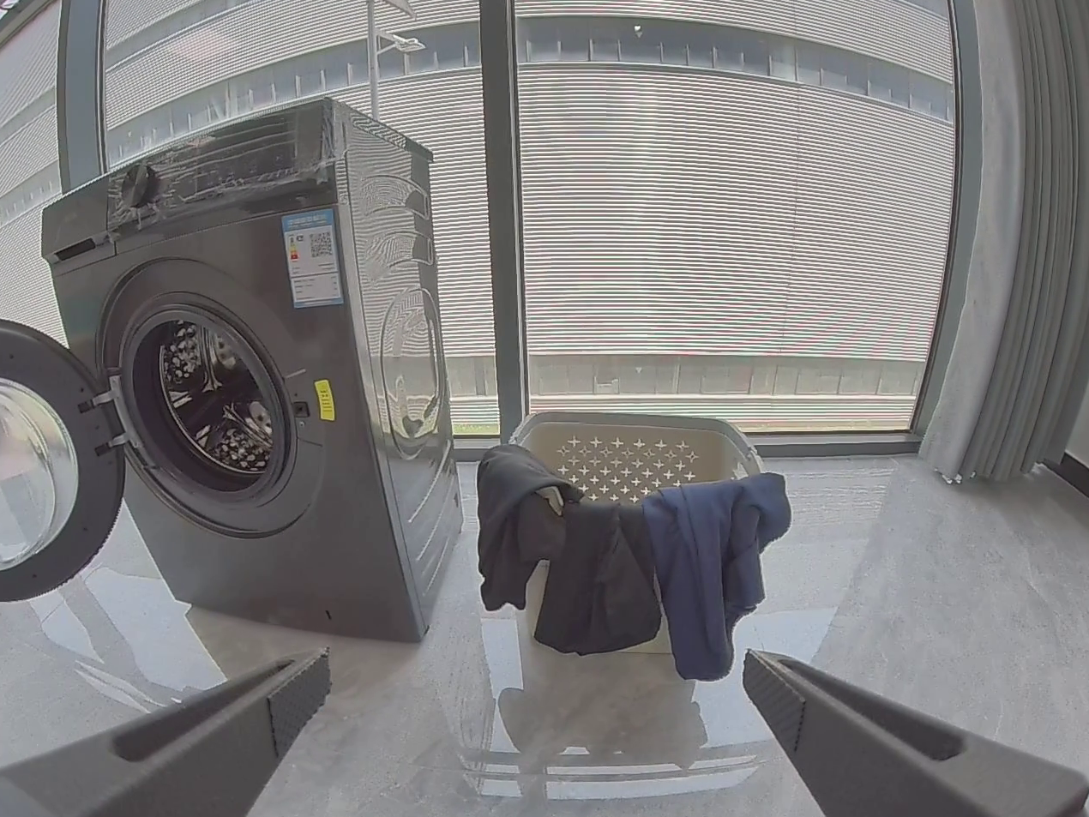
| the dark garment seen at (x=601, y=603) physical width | 5.7 in |
